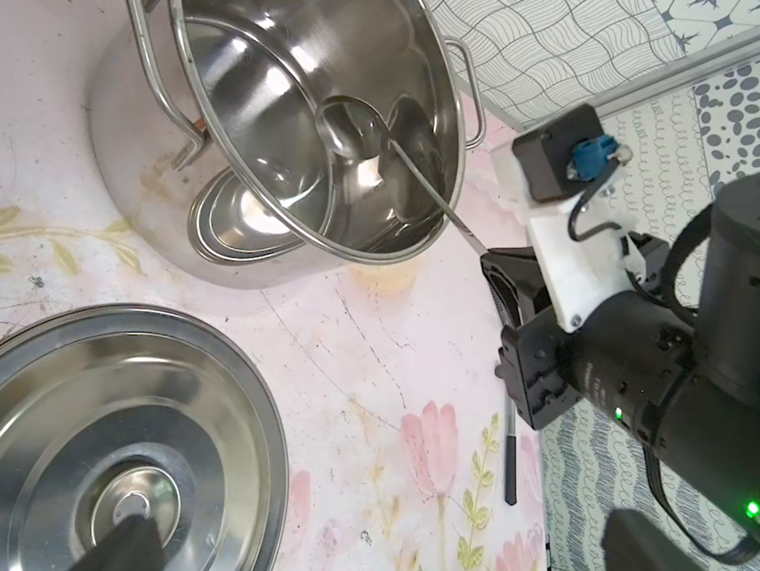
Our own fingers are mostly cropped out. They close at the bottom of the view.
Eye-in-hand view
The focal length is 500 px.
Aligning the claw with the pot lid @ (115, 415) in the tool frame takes 183 millimetres to the left and 160 millimetres down.
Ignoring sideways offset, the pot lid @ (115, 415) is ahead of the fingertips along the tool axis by 201 millimetres.
